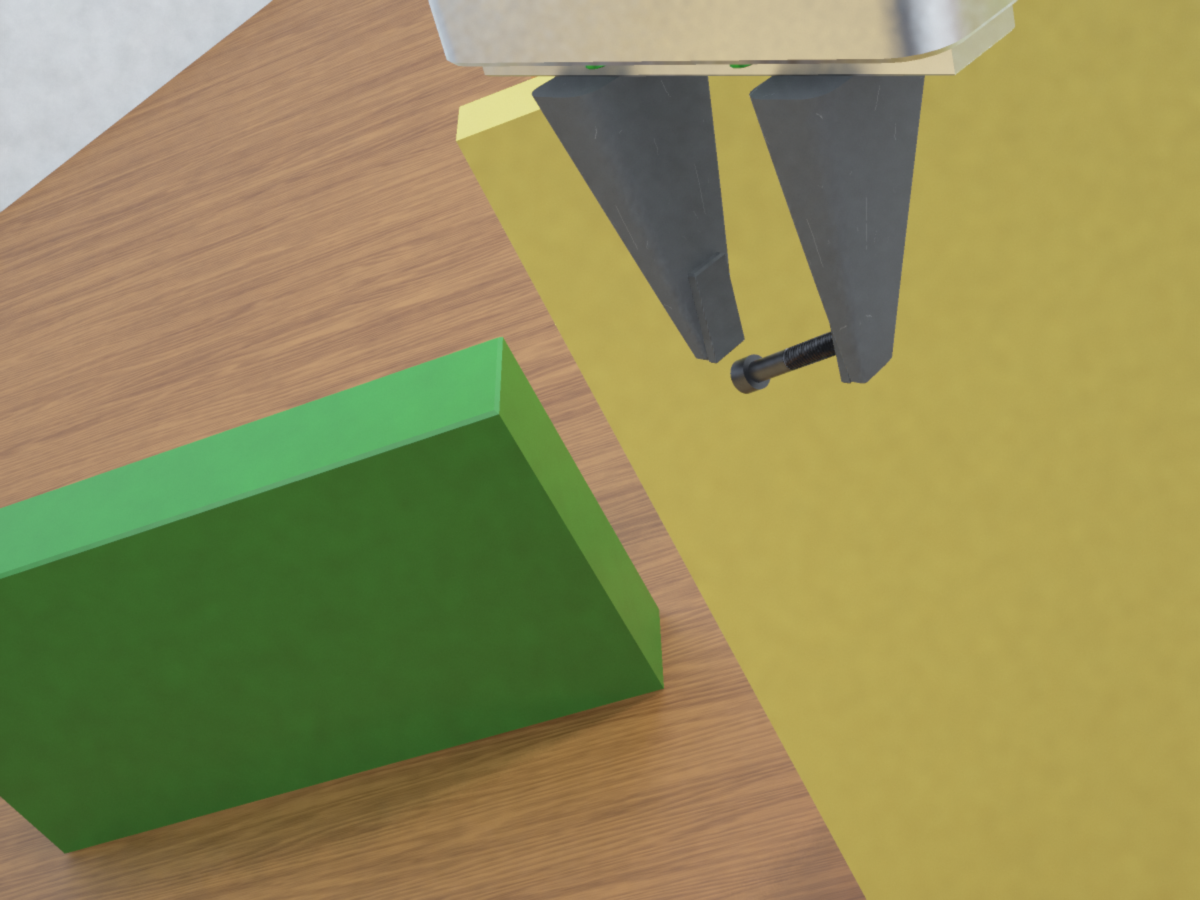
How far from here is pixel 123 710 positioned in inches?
74.52

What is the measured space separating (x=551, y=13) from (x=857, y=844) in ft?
1.640

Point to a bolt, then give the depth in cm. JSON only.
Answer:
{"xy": [779, 363], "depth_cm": 32.3}

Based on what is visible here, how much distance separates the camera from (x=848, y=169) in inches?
10.75

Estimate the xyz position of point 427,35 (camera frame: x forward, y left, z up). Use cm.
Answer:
(354.3, 39.3, 94.3)

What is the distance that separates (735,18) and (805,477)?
303 millimetres

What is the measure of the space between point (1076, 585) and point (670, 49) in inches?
14.80

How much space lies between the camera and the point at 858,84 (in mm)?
266

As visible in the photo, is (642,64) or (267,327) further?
(267,327)

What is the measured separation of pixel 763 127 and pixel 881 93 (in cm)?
2.2

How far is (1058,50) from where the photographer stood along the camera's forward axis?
0.439 meters

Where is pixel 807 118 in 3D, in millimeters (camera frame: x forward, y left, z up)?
(262, -35, 56)

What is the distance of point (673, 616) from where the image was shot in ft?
6.450

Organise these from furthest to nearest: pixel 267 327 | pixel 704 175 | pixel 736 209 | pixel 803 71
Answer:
pixel 267 327, pixel 736 209, pixel 704 175, pixel 803 71

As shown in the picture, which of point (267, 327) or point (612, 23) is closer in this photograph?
point (612, 23)

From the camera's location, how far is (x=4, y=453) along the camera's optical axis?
2.940 meters

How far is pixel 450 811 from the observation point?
74.12 inches

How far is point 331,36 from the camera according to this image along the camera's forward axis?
12.347 ft
